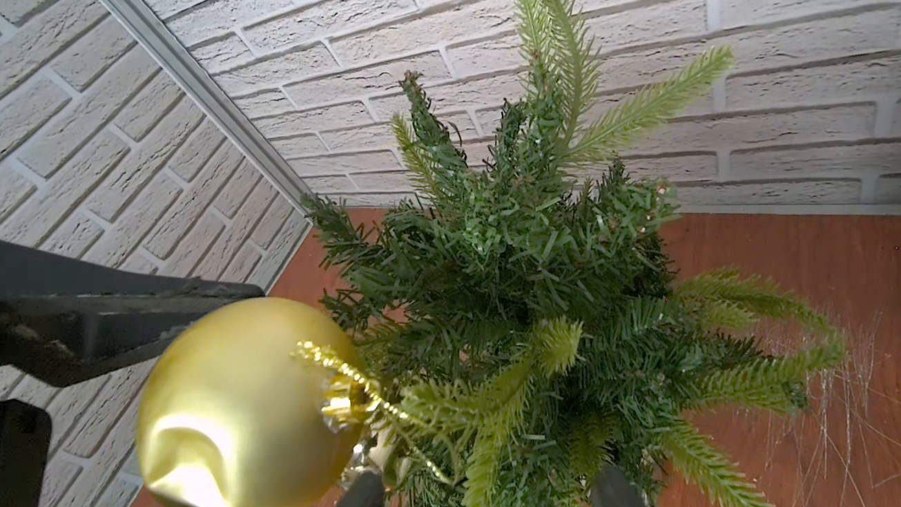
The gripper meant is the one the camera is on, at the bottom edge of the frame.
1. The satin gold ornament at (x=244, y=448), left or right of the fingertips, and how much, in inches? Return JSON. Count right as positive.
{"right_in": -2.2}
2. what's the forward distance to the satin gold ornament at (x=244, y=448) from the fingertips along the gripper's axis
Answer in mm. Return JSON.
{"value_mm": 11}
